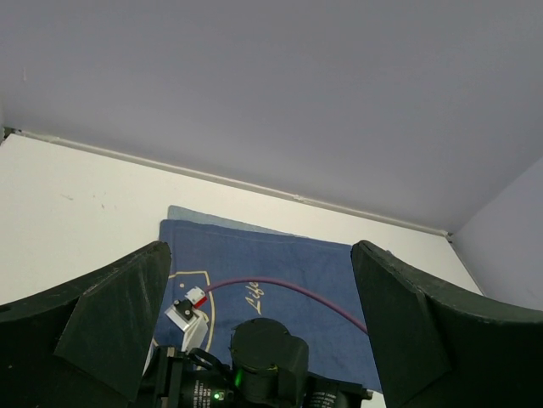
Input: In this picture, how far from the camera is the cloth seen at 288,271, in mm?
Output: Its depth is about 615 millimetres.
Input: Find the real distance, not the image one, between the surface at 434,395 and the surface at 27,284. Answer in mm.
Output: approx 494 millimetres
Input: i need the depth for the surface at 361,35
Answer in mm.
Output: 588 millimetres, roughly.
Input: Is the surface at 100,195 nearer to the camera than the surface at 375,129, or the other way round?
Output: Closer: the surface at 100,195
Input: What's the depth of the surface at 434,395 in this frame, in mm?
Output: That's 78 millimetres.
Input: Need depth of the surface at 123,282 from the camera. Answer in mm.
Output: It's about 105 millimetres away.
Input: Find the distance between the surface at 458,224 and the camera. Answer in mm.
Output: Estimated at 1011 millimetres.
